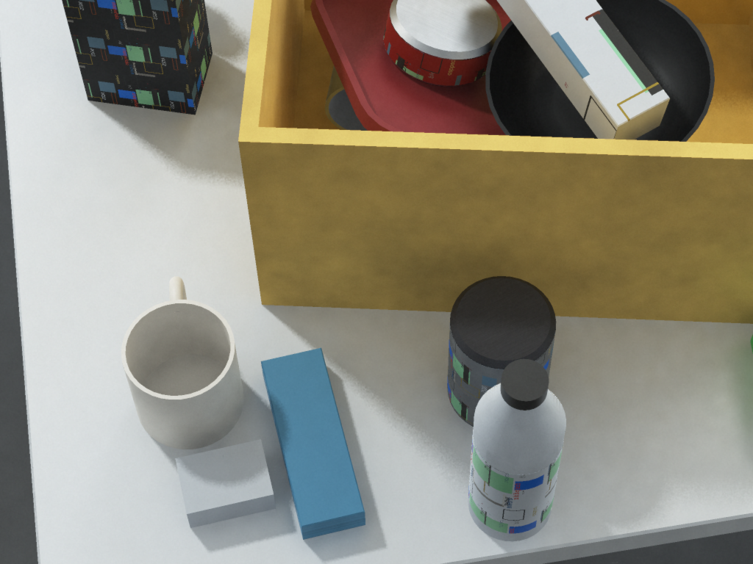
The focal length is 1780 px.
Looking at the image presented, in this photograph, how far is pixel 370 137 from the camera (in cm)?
118.6

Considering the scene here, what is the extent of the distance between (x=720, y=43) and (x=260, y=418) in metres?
0.51

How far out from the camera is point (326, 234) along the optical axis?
1.28 meters

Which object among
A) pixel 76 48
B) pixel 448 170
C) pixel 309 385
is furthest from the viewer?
pixel 76 48

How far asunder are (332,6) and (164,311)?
0.882 feet

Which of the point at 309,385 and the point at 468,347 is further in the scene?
the point at 309,385

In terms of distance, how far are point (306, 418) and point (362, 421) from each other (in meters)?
0.05

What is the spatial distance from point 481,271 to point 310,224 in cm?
13.6

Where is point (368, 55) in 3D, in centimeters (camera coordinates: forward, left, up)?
(132.7, 0.6, 16.9)

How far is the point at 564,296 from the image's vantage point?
134.0 centimetres

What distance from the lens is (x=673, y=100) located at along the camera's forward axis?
1.30 m

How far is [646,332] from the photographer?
1359 millimetres

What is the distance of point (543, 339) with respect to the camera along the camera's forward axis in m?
1.23

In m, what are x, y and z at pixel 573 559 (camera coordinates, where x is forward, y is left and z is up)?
(2.231, -0.246, -0.348)

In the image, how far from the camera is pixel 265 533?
128.0 cm

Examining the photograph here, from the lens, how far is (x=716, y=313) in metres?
1.35
